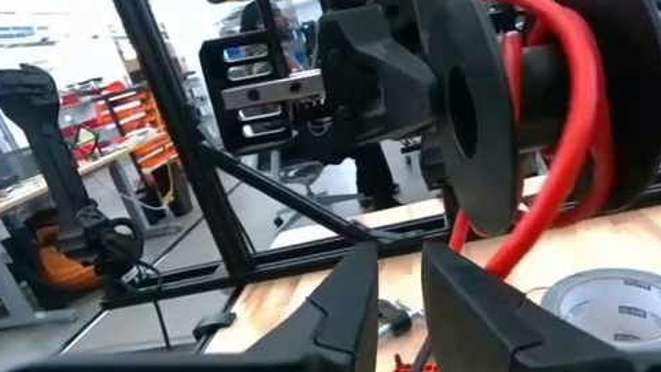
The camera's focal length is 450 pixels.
Query: What direction, left or right, puts the gripper in line with the grey tape roll?
Result: Right.
Query: Along the line the hand is pointing, how far ahead of the fingertips does the grey tape roll lie? Roughly is fine.
Result: Approximately 21 centimeters.
Query: As the gripper's camera sees it, which way, up or down, to aim at the grey tape roll?
Result: Down.
